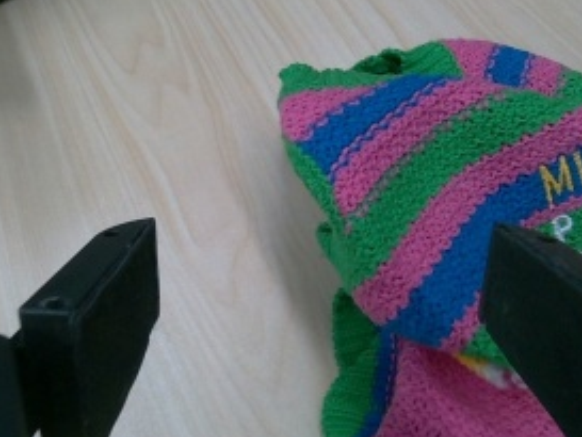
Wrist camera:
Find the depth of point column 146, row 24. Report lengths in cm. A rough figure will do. 27
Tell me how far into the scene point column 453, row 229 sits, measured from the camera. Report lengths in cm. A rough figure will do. 15
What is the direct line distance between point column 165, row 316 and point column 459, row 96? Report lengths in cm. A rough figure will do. 14
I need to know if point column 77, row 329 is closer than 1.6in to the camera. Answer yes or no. no
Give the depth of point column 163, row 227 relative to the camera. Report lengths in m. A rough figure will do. 0.21
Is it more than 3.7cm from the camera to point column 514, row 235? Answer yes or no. yes
